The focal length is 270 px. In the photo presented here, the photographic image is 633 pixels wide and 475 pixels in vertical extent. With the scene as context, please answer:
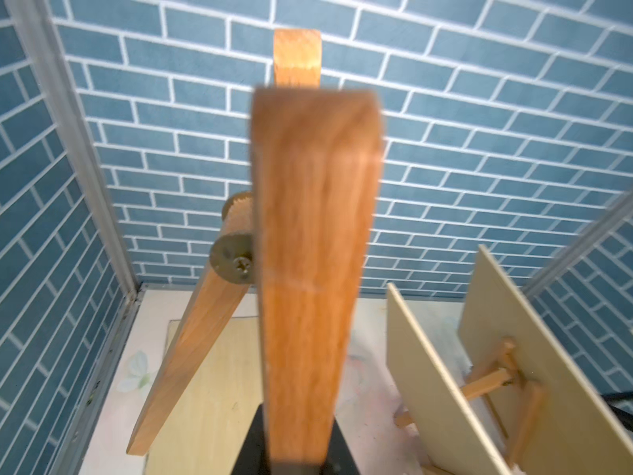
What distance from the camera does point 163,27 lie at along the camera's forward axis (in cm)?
38.6

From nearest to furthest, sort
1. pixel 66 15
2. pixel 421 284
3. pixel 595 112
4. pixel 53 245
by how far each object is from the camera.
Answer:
pixel 66 15 < pixel 53 245 < pixel 595 112 < pixel 421 284

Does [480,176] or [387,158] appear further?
[480,176]

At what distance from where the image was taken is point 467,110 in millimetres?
531

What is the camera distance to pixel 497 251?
81.9 centimetres

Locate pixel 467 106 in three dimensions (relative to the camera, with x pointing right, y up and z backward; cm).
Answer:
(27.0, 22.0, -52.5)

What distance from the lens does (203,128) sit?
47.8 centimetres

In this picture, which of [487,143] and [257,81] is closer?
[257,81]

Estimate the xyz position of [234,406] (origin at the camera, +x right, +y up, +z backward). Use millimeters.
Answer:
(-166, -315, -498)

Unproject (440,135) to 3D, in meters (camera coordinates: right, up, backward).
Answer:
(0.236, 0.183, -0.553)

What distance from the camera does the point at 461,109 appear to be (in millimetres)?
528

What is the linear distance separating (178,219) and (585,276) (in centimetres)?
106.2

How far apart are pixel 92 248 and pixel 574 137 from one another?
100.9 centimetres

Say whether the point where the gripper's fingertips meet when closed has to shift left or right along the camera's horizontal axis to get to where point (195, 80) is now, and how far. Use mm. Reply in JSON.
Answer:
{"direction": "left", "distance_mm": 191}

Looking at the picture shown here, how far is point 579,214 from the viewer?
766 mm

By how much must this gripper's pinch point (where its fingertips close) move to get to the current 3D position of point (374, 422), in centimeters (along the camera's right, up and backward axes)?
(12.7, -30.7, -45.7)

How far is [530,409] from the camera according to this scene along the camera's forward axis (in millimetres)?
435

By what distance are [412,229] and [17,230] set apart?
0.761 meters

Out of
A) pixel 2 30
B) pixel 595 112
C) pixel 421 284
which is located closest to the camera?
pixel 2 30

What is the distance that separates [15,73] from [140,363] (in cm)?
49.4

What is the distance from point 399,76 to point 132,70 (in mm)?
432

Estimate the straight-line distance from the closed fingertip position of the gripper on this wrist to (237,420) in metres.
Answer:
0.499

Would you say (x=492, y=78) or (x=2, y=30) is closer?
(x=2, y=30)

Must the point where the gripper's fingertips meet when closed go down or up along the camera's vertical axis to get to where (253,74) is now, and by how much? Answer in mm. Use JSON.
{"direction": "up", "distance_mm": 304}

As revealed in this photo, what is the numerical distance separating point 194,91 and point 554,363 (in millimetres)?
654

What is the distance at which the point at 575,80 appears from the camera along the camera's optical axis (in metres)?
0.525

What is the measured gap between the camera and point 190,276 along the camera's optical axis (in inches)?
27.71
